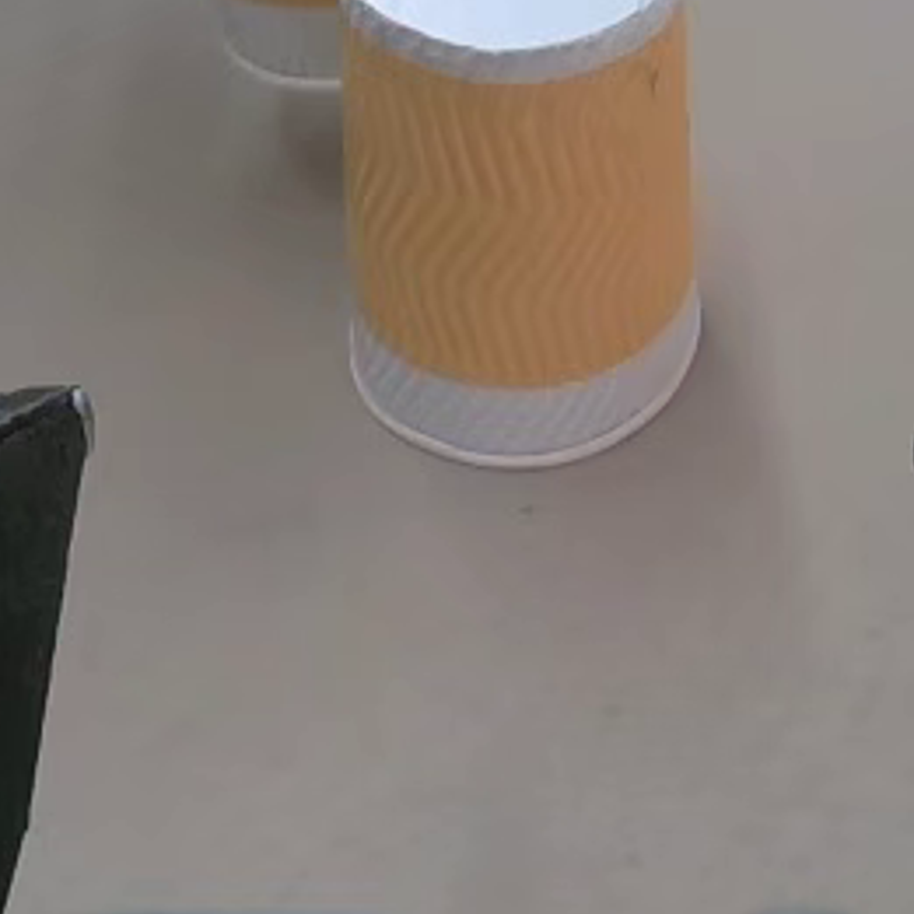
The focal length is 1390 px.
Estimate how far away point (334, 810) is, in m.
0.23
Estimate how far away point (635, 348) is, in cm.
25.6
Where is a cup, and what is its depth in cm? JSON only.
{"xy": [516, 138], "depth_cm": 21.9}
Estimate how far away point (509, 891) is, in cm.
21.4
